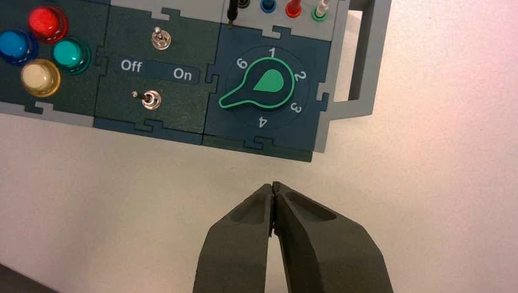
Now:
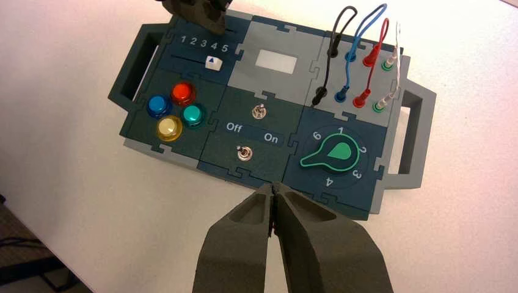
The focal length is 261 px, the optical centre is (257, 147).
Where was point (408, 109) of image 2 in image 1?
[359, 12]
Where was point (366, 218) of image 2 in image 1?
[309, 160]
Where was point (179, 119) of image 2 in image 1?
[53, 64]
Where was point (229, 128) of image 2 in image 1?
[125, 68]
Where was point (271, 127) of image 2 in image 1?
[181, 59]
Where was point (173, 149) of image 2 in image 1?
[55, 107]
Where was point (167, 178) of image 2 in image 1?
[79, 139]
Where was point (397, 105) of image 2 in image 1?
[343, 9]
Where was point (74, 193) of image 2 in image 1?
out of view
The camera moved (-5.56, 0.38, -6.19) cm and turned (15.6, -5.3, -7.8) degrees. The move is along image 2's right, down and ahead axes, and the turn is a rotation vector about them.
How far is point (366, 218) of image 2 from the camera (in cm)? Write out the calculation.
Match in image 1: (309, 160)
Lens distortion: small
Without the rotation = (309, 160) rotated by (-15.6, 5.3, 7.8) degrees = (331, 245)
Shift in x = 331 - 366 = -35 px
Pixels from centre = 331 - 257 = 74 px
Depth = (focal length * move right - pixels from centre * move ahead) / shift = (261 * (-5.56) - 74 * (-6.19)) / (-35) = (-1451.16 - (-458.06)) / (-35) = -993.1 / (-35) = 28.4 cm
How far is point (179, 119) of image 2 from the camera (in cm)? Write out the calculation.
Match in image 1: (53, 64)
Lens distortion: small
Without the rotation = (53, 64) rotated by (-15.6, 5.3, 7.8) degrees = (106, 118)
Shift in x = 106 - 179 = -73 px
Pixels from centre = 106 - 257 = -151 px
Depth = (focal length * move right - pixels from centre * move ahead) / shift = (261 * (-5.56) - (-151) * (-6.19)) / (-73) = (-1451.16 - 934.69) / (-73) = -2385.85 / (-73) = 32.7 cm
